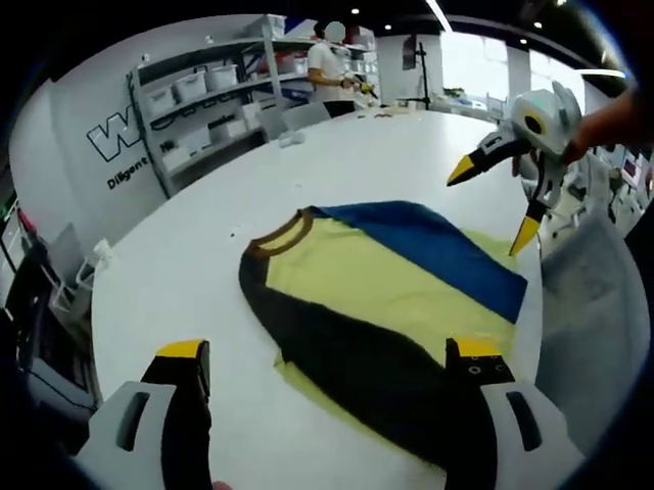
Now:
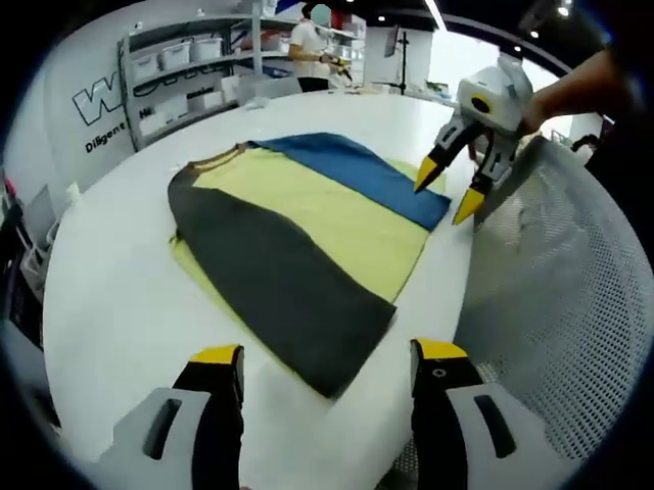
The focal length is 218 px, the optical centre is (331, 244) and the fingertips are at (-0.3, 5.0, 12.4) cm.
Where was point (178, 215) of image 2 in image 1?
[275, 334]
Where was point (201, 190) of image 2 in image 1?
[298, 303]
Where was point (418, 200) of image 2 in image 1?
[503, 289]
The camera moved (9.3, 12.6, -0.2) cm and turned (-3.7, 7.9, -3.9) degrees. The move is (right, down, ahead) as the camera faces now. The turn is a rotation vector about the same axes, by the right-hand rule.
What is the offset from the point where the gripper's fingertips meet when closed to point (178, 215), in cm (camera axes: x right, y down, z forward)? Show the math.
In image 1: (275, 334)
Lens distortion: too large to triangulate
Depth ≈ 23.2 cm
Right of the camera ≈ -20.1 cm
Down from the camera ≈ -3.7 cm
Offset = (right, down, depth) − fingertips = (-20.1, -3.7, 23.2) − (-0.3, 5.0, 12.4) = (-19.8, -8.7, 10.8) cm
Would closing now pinch that exact spot? no
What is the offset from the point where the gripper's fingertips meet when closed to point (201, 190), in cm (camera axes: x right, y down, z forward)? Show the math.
In image 1: (298, 303)
Lens distortion: too large to triangulate
Depth ≈ 26.4 cm
Right of the camera ≈ -18.5 cm
Down from the camera ≈ -7.7 cm
Offset = (right, down, depth) − fingertips = (-18.5, -7.7, 26.4) − (-0.3, 5.0, 12.4) = (-18.2, -12.7, 14.0) cm
Would closing now pinch that exact spot? no
